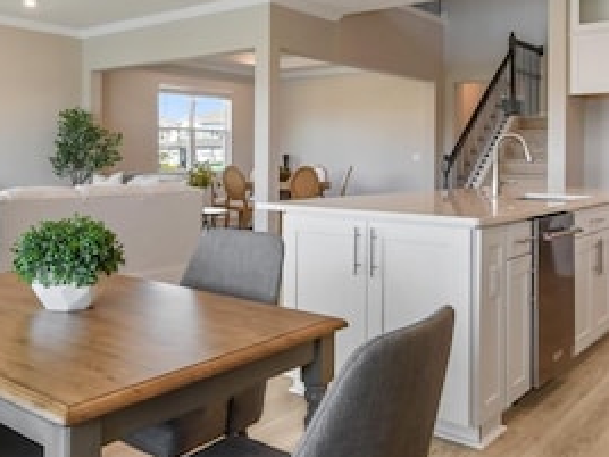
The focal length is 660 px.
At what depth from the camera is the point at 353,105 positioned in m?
11.6

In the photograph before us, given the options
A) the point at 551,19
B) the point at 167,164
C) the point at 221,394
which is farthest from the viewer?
the point at 167,164

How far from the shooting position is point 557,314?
3.45 meters

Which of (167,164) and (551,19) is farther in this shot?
(167,164)

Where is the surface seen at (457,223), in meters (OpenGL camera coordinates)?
(0.59, 0.03, -2.71)

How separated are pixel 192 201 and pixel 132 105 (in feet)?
15.2

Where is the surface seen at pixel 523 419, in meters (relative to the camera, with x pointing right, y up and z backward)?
(0.95, -0.82, -3.19)

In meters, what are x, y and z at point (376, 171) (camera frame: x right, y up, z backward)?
(1.17, 1.01, -11.33)

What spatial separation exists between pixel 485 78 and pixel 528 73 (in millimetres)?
641

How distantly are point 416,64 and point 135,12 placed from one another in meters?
4.22

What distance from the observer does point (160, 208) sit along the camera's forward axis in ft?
18.5

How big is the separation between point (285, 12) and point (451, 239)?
5.02 meters

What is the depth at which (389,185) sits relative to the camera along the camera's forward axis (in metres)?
11.2

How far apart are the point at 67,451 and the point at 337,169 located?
1083 cm

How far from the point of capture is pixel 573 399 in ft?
11.3

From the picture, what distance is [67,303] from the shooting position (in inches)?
68.8

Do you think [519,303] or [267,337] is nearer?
[267,337]

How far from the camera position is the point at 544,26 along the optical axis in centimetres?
970

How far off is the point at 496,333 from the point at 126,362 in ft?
6.42

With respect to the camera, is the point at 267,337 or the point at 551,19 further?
the point at 551,19

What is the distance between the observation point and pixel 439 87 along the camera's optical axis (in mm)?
10273

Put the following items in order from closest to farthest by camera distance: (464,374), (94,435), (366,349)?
(366,349)
(94,435)
(464,374)

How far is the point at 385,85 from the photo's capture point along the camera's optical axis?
11.2 meters
